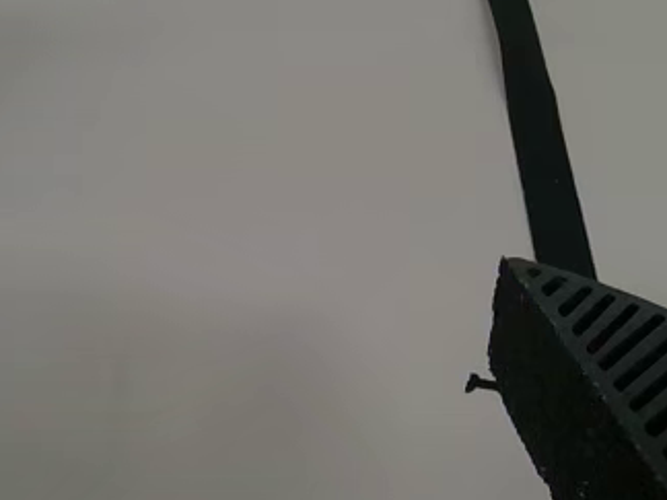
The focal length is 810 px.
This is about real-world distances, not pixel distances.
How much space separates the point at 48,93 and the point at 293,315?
0.600 feet

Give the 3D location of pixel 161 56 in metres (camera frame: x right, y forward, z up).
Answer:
(-0.091, 0.428, 0.102)

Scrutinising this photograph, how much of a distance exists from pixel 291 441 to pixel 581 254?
0.154 metres

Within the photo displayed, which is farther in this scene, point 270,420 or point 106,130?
point 106,130

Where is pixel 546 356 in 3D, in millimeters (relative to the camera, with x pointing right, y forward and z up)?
(27, 105, -14)

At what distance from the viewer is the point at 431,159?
38.9 cm

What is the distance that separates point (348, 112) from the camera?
407mm

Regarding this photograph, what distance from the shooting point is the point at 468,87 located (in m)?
0.424

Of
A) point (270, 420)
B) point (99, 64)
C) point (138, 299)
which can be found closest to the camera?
point (270, 420)

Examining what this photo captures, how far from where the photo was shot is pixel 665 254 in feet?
1.179

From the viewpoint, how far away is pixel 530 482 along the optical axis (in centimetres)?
28.8

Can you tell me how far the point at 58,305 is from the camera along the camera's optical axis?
1.062 feet

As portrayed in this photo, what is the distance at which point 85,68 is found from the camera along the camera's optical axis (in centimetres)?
41.9

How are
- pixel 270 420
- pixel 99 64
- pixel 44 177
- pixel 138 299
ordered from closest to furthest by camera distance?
pixel 270 420 → pixel 138 299 → pixel 44 177 → pixel 99 64

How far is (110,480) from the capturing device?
0.278 metres

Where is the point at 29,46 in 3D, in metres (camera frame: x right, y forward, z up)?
(-0.163, 0.429, 0.109)

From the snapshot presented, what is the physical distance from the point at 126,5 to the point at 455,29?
184mm

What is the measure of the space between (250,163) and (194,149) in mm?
28

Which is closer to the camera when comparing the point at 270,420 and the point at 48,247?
the point at 270,420

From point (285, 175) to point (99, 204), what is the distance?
0.280 ft

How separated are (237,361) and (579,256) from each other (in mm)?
155

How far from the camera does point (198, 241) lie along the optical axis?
0.349 meters

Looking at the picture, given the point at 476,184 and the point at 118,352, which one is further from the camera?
the point at 476,184
